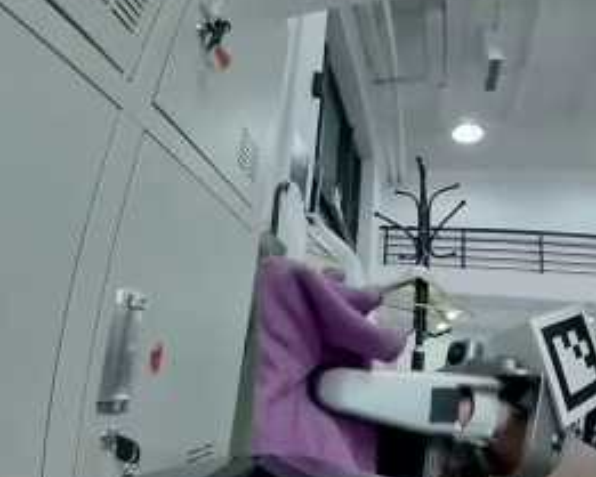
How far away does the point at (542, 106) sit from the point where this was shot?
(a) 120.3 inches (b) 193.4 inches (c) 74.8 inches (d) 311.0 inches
(b) 193.4 inches

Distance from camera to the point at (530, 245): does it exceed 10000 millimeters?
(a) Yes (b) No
(b) No

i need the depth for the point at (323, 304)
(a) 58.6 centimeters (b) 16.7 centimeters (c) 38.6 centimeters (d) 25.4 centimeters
(b) 16.7 centimeters

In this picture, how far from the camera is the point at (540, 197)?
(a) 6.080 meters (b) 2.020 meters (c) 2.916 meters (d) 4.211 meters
(a) 6.080 meters

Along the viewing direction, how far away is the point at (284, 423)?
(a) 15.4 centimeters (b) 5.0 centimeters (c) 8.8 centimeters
(a) 15.4 centimeters

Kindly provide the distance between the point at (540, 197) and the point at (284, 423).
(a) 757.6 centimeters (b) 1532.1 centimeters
(a) 757.6 centimeters

